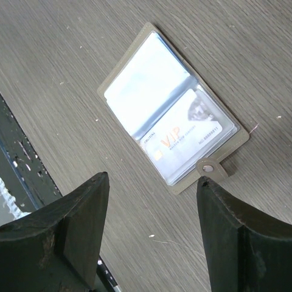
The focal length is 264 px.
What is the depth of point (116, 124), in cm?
32.0
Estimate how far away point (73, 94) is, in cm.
34.9
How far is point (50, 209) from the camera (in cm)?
9.5
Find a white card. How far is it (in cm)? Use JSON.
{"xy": [188, 135], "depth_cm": 26.4}
